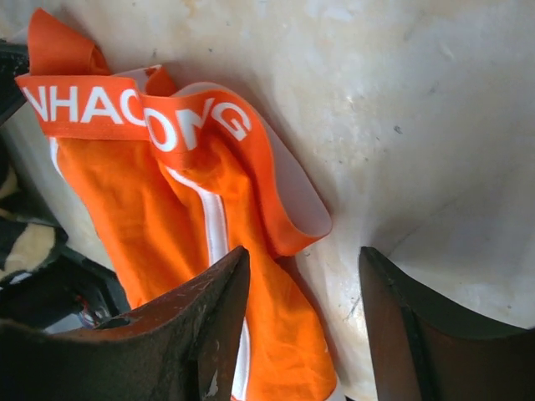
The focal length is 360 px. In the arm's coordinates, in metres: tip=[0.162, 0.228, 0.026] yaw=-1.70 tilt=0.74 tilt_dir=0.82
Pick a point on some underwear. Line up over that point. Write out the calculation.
Underwear: at (184, 175)
Where the gripper would land: (313, 247)
Error right in the picture ~ -0.052 m
Error up in the picture ~ 0.027 m
Picture right, in the arm's axes = (cos(yaw), sin(yaw)) = (cos(-1.70), sin(-1.70)) = (-0.129, -0.992)
Picture up, in the arm's axes = (-sin(yaw), cos(yaw)) = (0.992, -0.129)
Move = error right * picture right + error up * picture up = -0.052 * (-0.129, -0.992) + 0.027 * (0.992, -0.129) = (0.033, 0.048) m
New position = tip + move = (0.162, 0.228) + (0.033, 0.048) = (0.195, 0.276) m
Length of the move = sqrt(0.033**2 + 0.048**2) = 0.058 m
Lined up before the move (within 0.02 m)? 0.058 >= 0.02, so no
